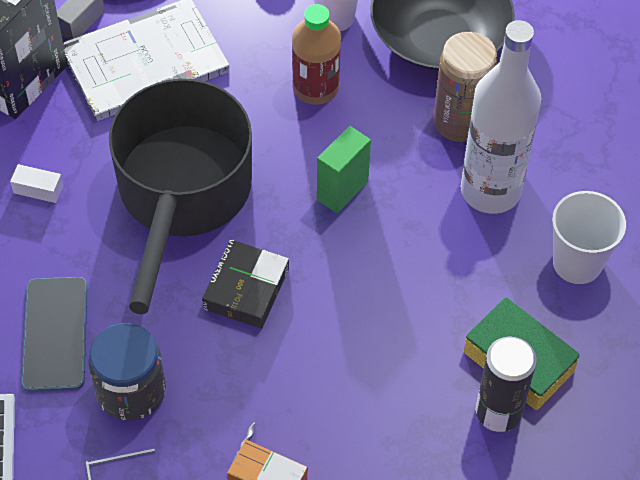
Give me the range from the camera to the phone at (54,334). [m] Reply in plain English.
Estimated at 1.83 m.
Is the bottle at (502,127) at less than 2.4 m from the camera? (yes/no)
Yes
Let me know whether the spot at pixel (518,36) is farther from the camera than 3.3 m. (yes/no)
No
